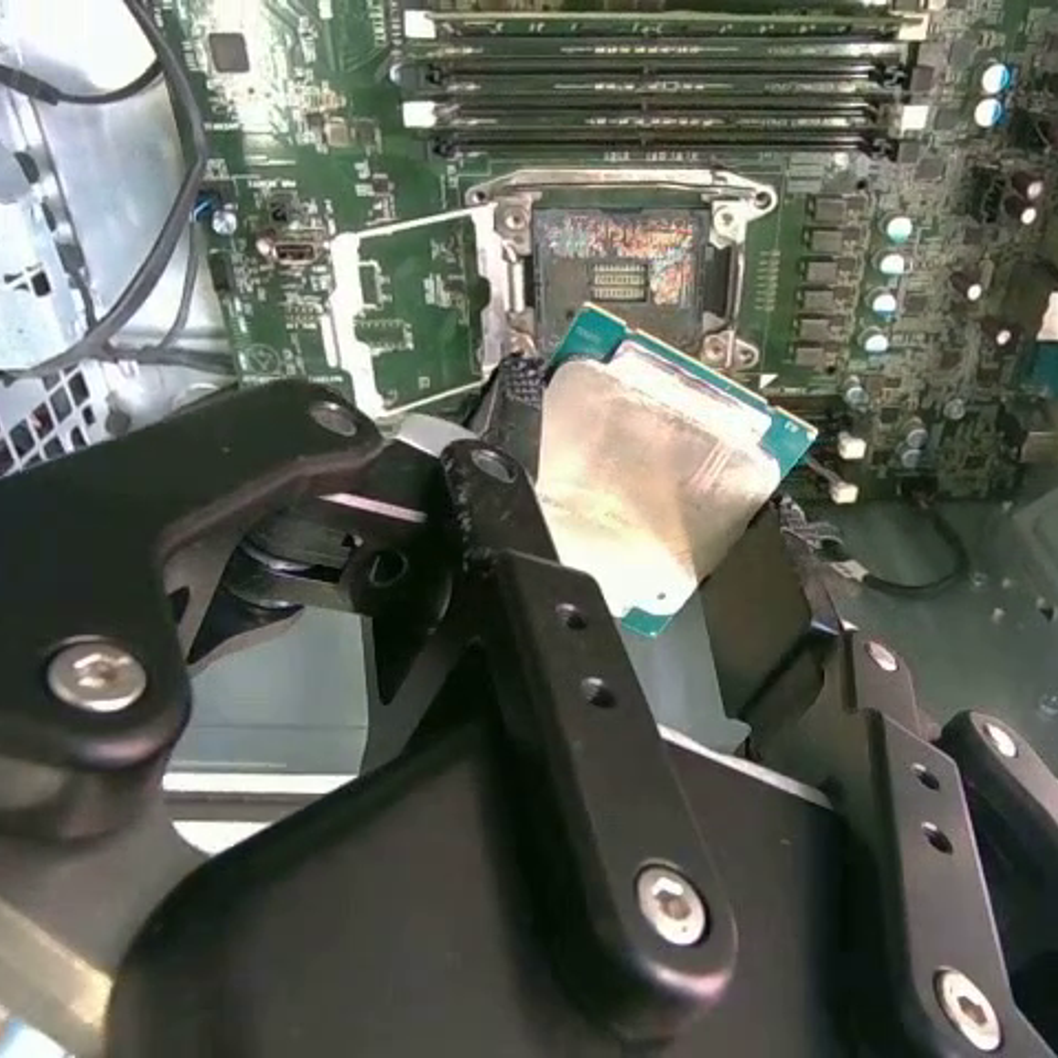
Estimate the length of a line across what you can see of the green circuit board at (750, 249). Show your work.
True span ≈ 28.4 cm
Opposite edges: (212, 249), (1041, 249)
Apparent span = 1041 − 212 = 829 px
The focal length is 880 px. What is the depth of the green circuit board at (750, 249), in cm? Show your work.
Distance = focal length × true span ÷ apparent span = 880 × 28.4 ÷ 829 = 30.1 cm
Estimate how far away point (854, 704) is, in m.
0.105
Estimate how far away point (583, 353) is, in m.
0.135
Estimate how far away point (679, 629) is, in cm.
29.8
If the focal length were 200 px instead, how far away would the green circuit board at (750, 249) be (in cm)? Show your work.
Distance = focal length × true span ÷ apparent span = 200 × 28.4 ÷ 829 = 6.9 cm
